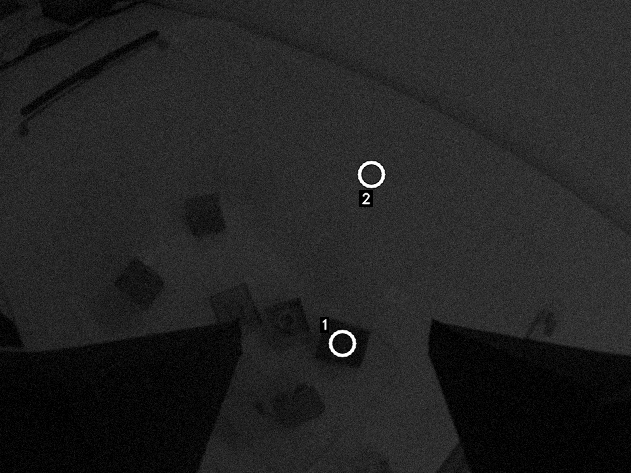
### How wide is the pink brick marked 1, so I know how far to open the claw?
about 3.6 cm

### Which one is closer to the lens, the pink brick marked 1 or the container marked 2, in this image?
the container

